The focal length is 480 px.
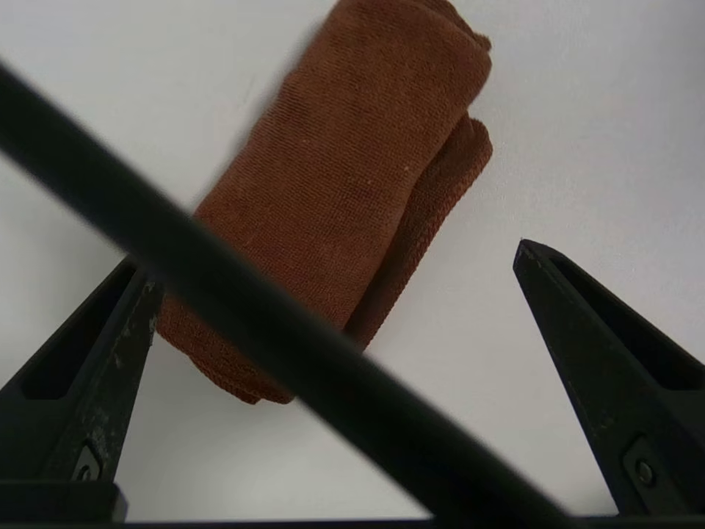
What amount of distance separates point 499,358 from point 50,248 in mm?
230

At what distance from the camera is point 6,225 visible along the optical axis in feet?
0.76

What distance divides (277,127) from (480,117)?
87mm

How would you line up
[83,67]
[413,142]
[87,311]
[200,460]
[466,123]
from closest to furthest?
[87,311], [413,142], [466,123], [83,67], [200,460]

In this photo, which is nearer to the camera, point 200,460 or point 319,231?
point 319,231

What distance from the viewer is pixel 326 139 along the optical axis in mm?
165

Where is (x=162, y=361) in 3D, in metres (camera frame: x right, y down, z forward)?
(-0.100, 0.051, 0.241)

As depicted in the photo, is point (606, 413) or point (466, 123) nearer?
point (606, 413)

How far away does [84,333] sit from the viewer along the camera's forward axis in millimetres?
84

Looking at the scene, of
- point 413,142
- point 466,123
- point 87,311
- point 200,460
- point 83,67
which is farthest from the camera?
point 200,460

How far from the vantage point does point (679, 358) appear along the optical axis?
88 mm

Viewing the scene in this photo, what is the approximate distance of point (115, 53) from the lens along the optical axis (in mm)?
207

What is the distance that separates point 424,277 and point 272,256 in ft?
0.26

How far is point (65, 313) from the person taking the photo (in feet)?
0.78

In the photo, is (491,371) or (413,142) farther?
(491,371)

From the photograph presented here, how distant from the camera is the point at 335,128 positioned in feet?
0.54

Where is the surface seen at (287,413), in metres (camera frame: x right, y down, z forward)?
(-0.034, 0.077, 0.242)

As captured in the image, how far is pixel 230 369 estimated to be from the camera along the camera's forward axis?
0.606ft

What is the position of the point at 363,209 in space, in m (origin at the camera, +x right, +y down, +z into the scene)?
(0.003, -0.020, 0.171)

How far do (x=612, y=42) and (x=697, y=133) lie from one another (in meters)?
0.05

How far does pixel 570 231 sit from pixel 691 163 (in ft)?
0.17

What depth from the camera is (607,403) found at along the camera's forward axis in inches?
3.65
